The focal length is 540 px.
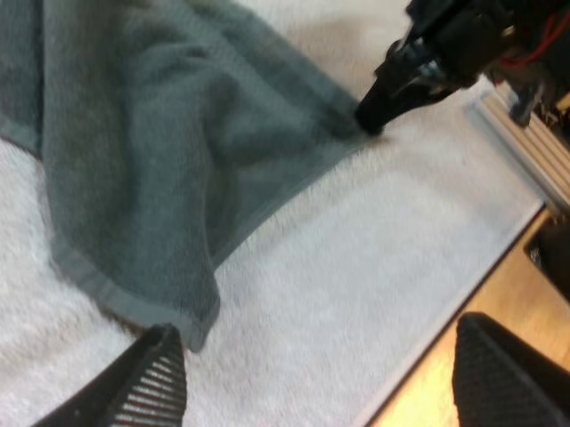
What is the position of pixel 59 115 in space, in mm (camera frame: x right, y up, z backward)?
(-136, 62, -314)

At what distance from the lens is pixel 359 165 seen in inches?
16.73

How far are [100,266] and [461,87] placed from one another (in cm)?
25.4

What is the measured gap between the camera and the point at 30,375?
0.245 meters

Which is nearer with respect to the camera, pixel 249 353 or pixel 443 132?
pixel 249 353

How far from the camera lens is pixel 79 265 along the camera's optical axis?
279 millimetres

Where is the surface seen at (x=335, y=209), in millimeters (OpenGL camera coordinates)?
(28, 10, -389)

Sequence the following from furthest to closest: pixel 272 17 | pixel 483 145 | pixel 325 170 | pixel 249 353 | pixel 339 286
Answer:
1. pixel 483 145
2. pixel 272 17
3. pixel 325 170
4. pixel 339 286
5. pixel 249 353

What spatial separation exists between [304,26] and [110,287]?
309mm

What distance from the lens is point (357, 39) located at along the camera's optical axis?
1.694 feet

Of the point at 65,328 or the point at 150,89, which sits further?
the point at 150,89

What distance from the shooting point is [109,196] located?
1.007 ft

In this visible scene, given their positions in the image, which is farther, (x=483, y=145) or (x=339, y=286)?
(x=483, y=145)

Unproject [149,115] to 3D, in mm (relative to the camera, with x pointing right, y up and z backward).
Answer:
(-94, 69, -349)

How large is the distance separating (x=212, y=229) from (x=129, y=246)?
0.051 meters

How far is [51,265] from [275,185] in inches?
6.08

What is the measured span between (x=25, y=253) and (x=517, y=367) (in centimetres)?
25.2

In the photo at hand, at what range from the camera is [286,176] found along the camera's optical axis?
381 millimetres

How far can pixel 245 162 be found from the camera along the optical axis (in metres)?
0.368

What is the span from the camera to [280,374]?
0.305 metres

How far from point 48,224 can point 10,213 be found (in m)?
0.018

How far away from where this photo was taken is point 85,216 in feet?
0.966

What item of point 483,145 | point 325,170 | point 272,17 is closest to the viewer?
point 325,170
